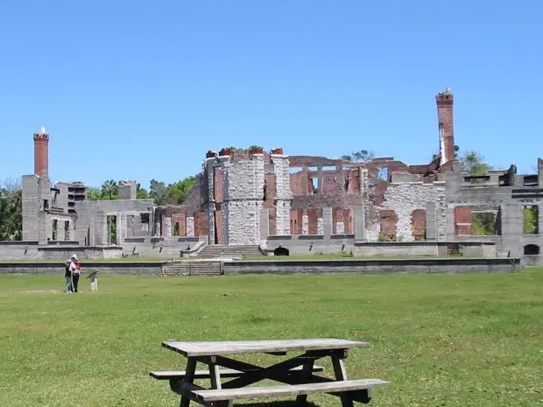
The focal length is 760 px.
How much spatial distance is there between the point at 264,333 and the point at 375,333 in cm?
196

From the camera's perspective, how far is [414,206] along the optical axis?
54.4 meters

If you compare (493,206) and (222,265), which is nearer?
(222,265)

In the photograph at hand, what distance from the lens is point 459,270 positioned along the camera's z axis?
30887 millimetres

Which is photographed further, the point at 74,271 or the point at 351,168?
the point at 351,168

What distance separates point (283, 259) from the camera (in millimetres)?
38215

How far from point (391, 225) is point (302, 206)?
690 centimetres

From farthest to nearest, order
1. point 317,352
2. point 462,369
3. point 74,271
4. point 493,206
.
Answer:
point 493,206
point 74,271
point 462,369
point 317,352

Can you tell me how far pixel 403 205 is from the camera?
5477 cm

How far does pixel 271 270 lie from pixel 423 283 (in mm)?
8550

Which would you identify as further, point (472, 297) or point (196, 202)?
point (196, 202)

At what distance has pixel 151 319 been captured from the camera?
15.9m

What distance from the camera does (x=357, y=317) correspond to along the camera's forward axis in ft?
51.8

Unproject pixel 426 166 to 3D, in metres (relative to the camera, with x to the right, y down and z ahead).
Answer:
(13.03, -3.10, 64.96)

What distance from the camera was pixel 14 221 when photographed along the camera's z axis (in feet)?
246

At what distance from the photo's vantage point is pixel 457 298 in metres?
19.7

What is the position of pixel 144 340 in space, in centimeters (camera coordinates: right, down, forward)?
(-220, 238, 1311)

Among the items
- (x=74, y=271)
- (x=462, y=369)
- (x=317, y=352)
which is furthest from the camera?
(x=74, y=271)

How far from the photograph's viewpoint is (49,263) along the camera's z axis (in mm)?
38264

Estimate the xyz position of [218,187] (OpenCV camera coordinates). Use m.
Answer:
(-4.00, -1.19, 57.26)

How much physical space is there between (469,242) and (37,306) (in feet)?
95.0

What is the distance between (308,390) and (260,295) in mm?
14438

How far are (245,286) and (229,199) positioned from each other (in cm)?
3012
